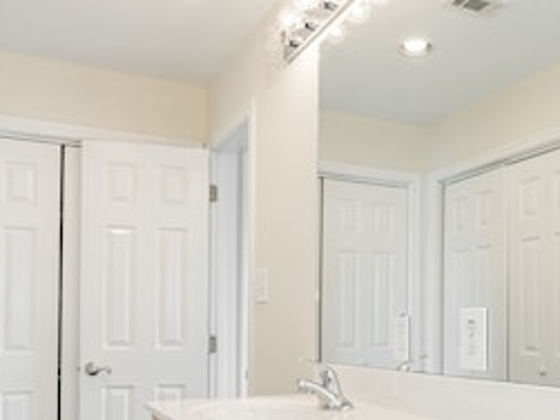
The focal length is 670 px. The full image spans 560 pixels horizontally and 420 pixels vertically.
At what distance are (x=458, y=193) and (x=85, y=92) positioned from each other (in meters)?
2.34

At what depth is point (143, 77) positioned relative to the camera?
3.55 meters

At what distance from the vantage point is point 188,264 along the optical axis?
3.40 meters

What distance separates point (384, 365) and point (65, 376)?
1.95 m

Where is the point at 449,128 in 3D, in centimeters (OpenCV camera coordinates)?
(41, -19, 161)

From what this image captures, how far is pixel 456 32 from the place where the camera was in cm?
163

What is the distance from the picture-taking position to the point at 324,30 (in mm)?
2237

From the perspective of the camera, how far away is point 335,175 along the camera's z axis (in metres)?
2.11

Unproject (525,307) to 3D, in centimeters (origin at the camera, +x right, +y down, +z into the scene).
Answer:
(51, 20, 132)

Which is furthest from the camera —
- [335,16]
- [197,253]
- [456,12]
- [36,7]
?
[197,253]

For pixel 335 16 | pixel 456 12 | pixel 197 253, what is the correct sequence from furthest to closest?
pixel 197 253
pixel 335 16
pixel 456 12

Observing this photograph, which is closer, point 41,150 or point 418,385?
point 418,385

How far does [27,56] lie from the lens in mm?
3362

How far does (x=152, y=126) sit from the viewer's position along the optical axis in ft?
11.6

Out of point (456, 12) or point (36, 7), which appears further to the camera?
point (36, 7)

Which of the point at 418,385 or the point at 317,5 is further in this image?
the point at 317,5

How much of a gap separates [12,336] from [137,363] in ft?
1.85

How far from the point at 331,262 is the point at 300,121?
1.76 ft

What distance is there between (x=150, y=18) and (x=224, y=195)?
3.08ft

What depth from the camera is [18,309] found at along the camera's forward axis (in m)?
3.23

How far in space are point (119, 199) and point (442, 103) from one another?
2.07 m

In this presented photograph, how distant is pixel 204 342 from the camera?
335 cm

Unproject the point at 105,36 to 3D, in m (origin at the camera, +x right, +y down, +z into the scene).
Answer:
(-0.72, -0.71, 3.13)
